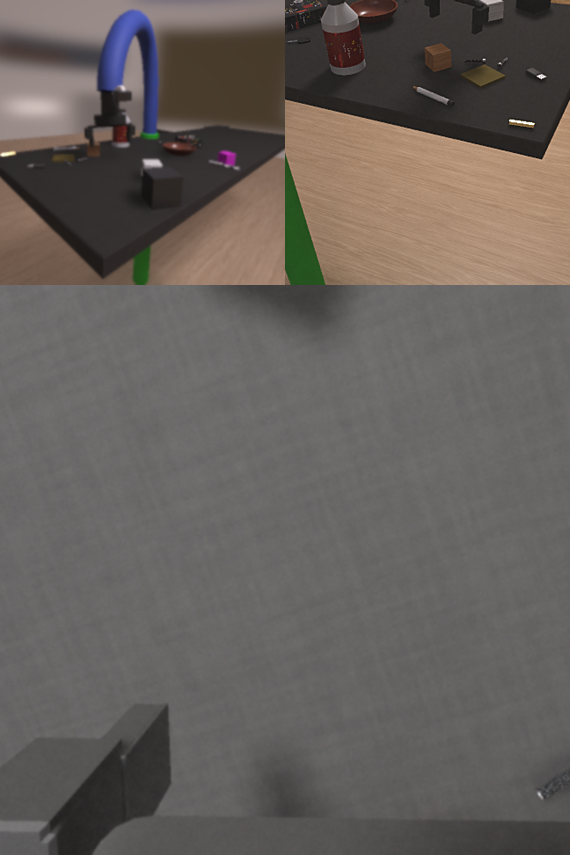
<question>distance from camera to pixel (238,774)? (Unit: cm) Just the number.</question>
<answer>18.4</answer>
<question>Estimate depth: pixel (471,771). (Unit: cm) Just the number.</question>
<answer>17.1</answer>
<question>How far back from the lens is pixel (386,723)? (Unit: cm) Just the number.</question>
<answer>17.3</answer>
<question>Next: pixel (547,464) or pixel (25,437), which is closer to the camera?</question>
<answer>pixel (547,464)</answer>
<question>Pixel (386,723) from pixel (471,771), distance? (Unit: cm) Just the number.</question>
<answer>3.3</answer>
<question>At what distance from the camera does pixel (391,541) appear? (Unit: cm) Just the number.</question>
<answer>16.4</answer>
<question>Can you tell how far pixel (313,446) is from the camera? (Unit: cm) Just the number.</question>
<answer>16.4</answer>
